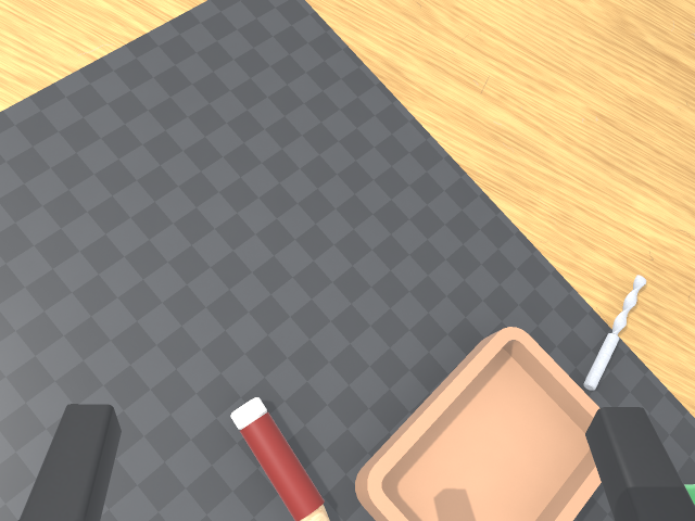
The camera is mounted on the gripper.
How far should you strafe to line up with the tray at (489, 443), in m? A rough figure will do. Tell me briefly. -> Approximately 0.09 metres right.
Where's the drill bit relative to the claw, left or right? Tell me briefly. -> Easy: right.
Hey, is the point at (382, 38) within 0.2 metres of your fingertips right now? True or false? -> false
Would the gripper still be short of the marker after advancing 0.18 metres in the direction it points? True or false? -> false
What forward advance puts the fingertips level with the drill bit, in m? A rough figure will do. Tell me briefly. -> 0.18 metres from the fingertips.
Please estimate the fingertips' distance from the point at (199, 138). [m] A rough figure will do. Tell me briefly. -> The fingertips are 0.28 metres from the point at (199, 138).
